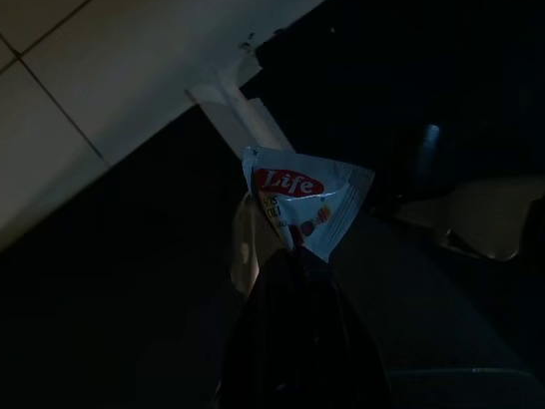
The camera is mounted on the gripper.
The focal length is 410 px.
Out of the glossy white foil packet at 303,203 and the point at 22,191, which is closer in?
the glossy white foil packet at 303,203
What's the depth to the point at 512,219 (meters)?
0.334 meters
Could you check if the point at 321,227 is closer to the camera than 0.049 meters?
no
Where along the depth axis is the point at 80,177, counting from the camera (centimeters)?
51.7 centimeters
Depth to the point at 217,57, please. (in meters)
0.504 meters
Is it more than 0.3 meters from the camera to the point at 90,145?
yes
